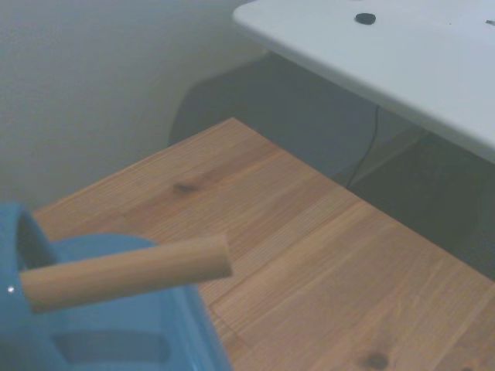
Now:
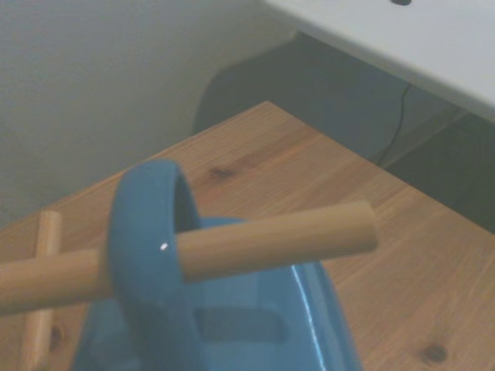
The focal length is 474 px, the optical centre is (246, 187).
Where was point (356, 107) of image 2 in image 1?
[332, 120]
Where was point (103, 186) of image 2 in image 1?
[68, 201]
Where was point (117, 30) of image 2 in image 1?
[90, 46]
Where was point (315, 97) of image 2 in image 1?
[291, 110]
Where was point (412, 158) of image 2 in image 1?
[388, 169]
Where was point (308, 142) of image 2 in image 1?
[270, 158]
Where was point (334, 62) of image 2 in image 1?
[308, 77]
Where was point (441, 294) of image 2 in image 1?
[386, 304]
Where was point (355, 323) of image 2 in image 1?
[304, 332]
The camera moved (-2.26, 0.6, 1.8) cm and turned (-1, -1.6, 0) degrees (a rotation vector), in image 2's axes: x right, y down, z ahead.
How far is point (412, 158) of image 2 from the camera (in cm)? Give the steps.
Same point in image 1: (388, 169)
Lens distortion: small
With the camera's turn undone = (388, 169) rotated by (1, 1.6, 0) degrees = (403, 161)
Shift in x = 403 - 412 = -9 px, too small to triangulate
Depth ≈ 157.4 cm
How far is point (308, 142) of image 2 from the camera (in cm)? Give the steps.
Same point in image 1: (270, 158)
Lens distortion: small
With the camera's turn undone = (270, 158) rotated by (1, 1.6, 0) degrees = (283, 150)
Shift in x = 283 - 308 = -25 px
Pixels from centre = 283 - 246 = 37 px
Depth = (focal length · move right - pixels from centre · move ahead) / shift = (474 · (-2.26) - 37 · 1.8) / (-25) = (-1071.24 - 66.6) / (-25) = -1137.84 / (-25) = 45.5 cm
